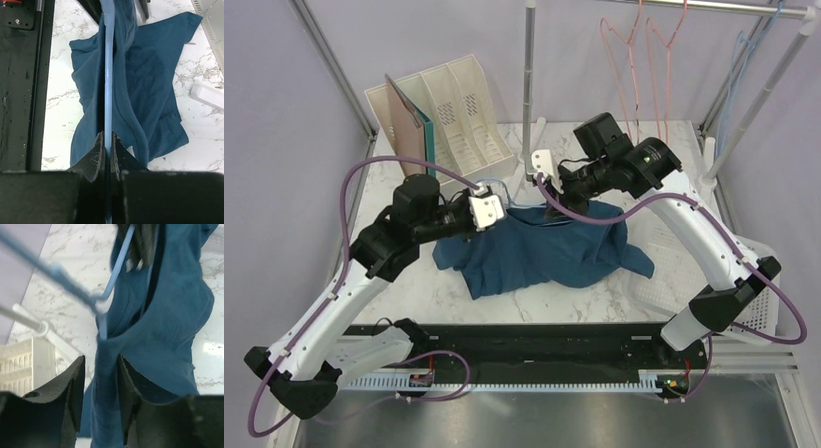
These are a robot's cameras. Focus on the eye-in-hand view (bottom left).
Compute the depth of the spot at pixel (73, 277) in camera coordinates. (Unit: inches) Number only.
23.9
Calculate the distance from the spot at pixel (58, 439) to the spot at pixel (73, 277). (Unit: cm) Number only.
59.9
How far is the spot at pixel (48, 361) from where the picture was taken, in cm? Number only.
51.7
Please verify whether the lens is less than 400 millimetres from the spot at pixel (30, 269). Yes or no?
No.
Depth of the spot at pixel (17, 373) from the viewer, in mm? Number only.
569
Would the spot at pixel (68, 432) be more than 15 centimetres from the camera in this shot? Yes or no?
No.
